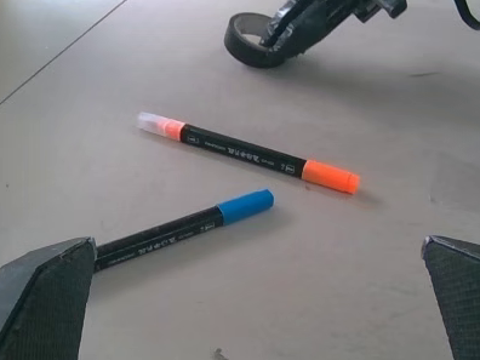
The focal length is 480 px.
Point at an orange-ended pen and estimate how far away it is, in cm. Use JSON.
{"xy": [313, 171], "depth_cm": 27.8}
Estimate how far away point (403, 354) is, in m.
0.207
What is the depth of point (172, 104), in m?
0.334
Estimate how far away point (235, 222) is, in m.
0.258
